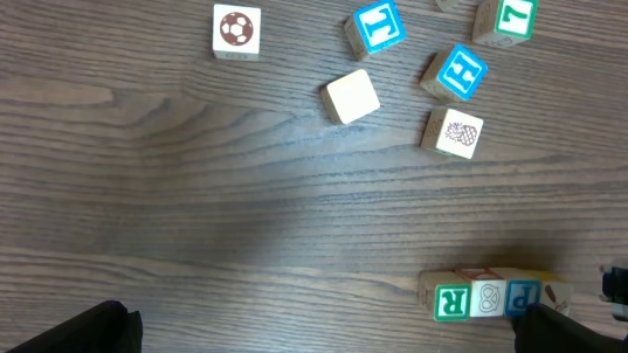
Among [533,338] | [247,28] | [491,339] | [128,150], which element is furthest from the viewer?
[491,339]

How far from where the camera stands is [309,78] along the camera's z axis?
0.958 ft

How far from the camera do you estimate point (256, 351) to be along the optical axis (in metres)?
0.306

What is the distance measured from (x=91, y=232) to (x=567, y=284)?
0.379m

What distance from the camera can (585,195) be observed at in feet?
1.099

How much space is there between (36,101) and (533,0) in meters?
0.363

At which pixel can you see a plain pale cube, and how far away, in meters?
(351, 96), 0.266 meters

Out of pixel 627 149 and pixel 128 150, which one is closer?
pixel 128 150

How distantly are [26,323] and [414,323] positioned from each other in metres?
0.307

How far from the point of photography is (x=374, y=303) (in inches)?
12.49

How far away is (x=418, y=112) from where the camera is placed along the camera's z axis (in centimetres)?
30.7

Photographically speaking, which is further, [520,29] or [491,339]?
[491,339]

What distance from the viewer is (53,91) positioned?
268 millimetres

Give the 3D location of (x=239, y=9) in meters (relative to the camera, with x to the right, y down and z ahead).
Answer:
(-0.049, -0.109, 0.251)

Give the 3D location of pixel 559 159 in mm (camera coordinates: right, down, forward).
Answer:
(213, -15, 328)

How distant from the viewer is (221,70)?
0.283 meters

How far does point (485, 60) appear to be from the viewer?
31.0 centimetres

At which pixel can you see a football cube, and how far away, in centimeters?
(236,30), 25.2 centimeters

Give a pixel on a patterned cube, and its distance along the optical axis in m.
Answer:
(453, 131), 0.280 m

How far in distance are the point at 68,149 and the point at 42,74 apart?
2.12 inches
